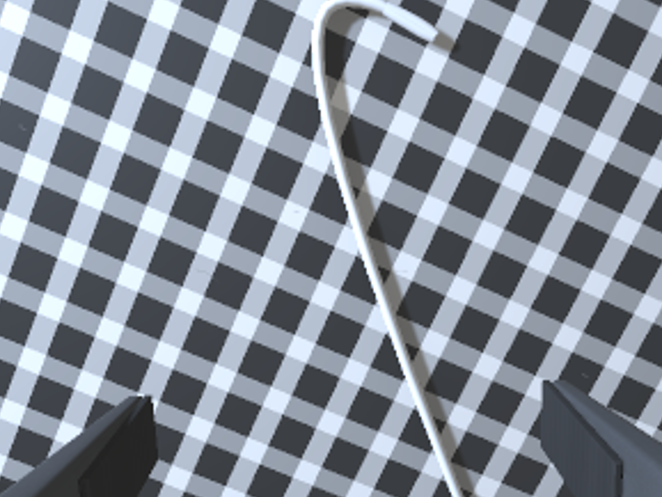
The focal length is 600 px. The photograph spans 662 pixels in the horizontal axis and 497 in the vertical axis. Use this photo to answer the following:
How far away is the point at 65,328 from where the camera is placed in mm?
245

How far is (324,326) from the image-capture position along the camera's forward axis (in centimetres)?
24.5

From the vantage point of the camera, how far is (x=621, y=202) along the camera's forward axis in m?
0.238

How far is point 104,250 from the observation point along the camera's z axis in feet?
0.788

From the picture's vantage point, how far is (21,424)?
0.251m

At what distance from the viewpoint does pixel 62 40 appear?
0.227 meters

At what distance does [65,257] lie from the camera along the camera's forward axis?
0.789 feet

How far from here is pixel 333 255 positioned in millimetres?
241
